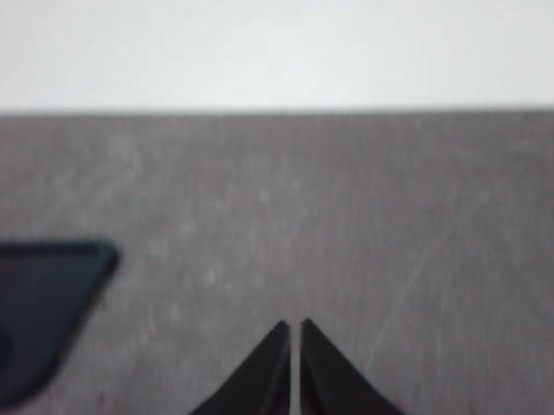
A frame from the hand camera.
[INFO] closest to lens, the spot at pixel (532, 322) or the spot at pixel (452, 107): The spot at pixel (532, 322)
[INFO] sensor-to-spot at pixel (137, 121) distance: 68.0cm
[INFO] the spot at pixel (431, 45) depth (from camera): 66.2cm
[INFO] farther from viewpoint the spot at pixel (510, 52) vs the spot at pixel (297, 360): The spot at pixel (510, 52)
